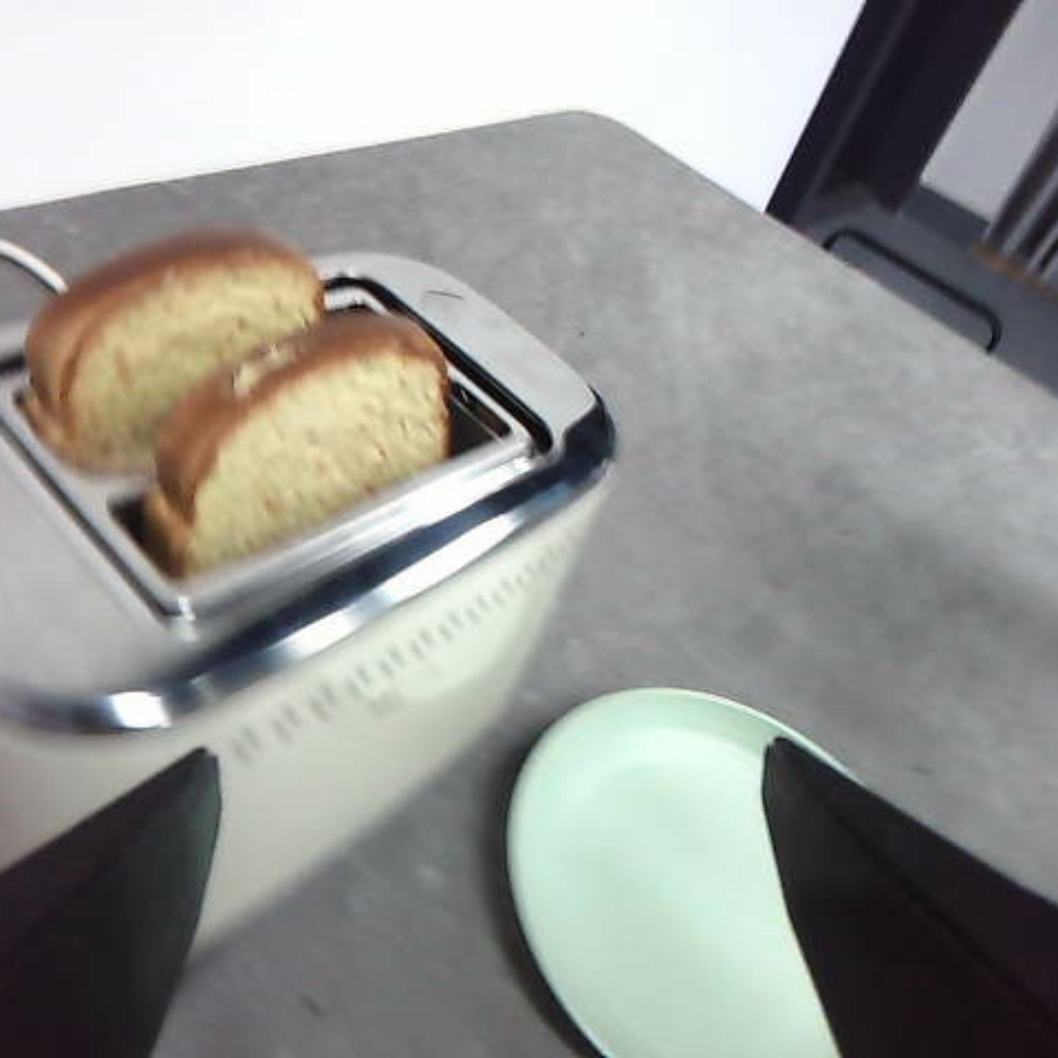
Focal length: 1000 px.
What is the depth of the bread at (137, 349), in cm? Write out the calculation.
True size: about 9.6 cm
Edges: (40, 435), (267, 237)
Size in the image = sqrt((267 - 40)^2 + (435 - 237)^2) = 301 px
Depth = focal length * true size / size in the image = 1000 * 9.6 / 301 = 31.9 cm
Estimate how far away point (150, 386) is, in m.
0.32
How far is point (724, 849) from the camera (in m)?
0.48
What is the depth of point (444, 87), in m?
0.94
